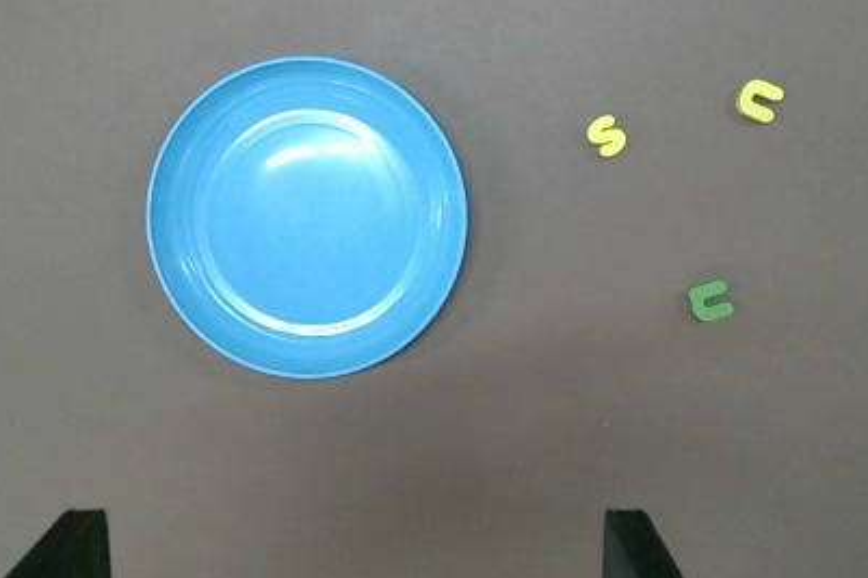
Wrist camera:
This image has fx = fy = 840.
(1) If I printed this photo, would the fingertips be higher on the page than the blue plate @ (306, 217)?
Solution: No.
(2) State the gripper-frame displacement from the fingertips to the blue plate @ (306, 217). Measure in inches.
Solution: Left 2.2 in / up 1.0 in / forward 14.6 in.
